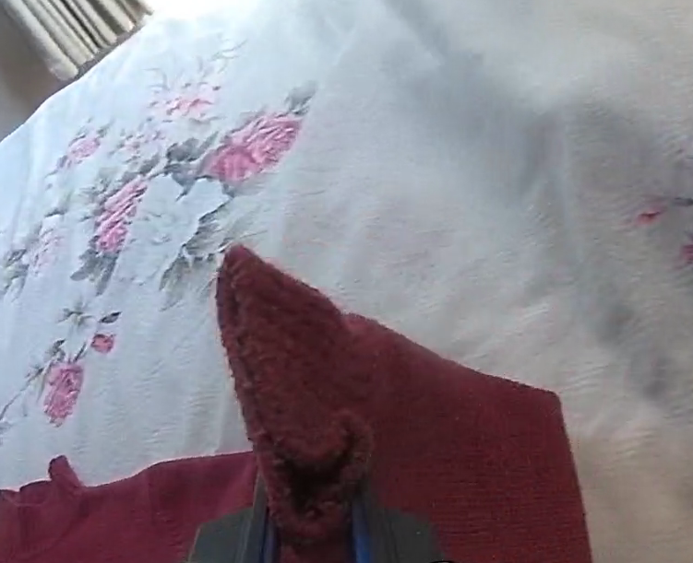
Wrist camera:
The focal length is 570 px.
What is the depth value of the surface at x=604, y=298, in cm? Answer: 31.3 cm
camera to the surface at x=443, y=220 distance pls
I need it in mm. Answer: 415 mm
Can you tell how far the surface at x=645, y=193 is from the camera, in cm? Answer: 30.6 cm
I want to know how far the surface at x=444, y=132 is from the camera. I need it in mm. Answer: 459 mm
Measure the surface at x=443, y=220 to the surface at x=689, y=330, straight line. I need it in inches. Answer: 7.8 in
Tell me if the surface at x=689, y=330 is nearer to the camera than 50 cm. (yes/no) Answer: yes
